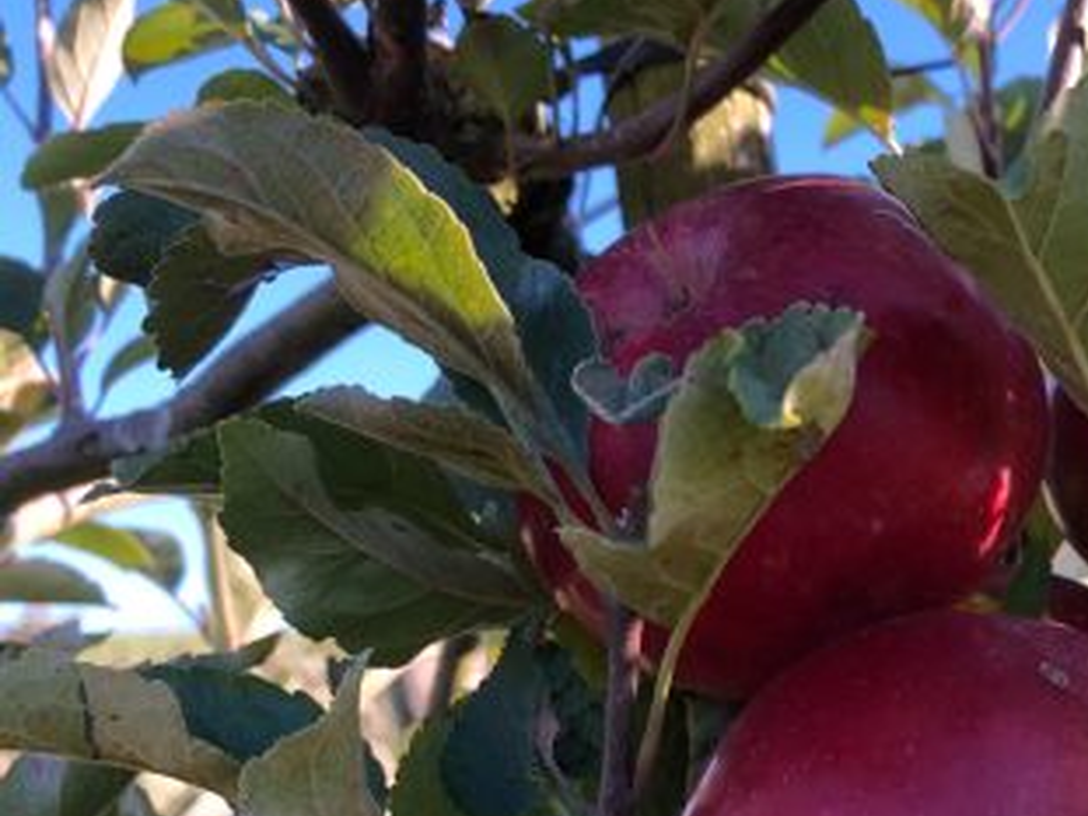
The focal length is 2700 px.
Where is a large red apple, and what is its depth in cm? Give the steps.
Position in the image: (876, 464)
Edges: (757, 183), (883, 618)
Apparent size = sqrt((883 - 757)^2 + (618 - 183)^2) = 453 px
Physical size: about 6.9 cm
Distance = focal length * physical size / apparent size = 2700 * 6.9 / 453 = 41.1 cm
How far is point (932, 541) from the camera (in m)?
0.414
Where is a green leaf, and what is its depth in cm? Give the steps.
Position in the image: (337, 225)
Edges: (166, 120), (530, 379)
Apparent size = sqrt((530 - 166)^2 + (379 - 120)^2) = 447 px
Physical size: about 6.1 cm
Distance = focal length * physical size / apparent size = 2700 * 6.1 / 447 = 36.8 cm
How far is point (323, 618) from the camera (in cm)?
46.1
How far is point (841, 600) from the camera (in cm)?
41.1
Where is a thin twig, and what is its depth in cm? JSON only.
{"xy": [613, 803], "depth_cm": 39.0}
